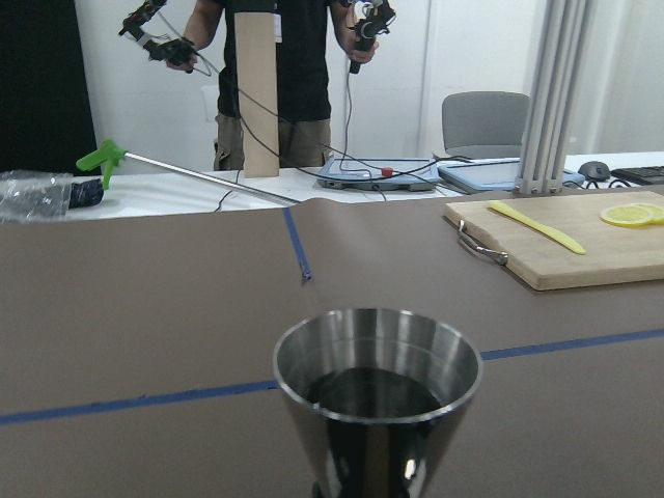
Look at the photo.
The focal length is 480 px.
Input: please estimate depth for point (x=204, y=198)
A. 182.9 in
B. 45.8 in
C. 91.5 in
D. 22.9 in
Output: B
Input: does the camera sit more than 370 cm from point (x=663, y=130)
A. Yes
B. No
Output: B
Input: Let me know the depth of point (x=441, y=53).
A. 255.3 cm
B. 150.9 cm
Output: A
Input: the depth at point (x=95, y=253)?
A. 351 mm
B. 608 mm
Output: B
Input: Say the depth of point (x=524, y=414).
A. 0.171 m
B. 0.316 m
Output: B
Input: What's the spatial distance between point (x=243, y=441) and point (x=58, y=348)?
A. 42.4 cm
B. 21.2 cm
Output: B
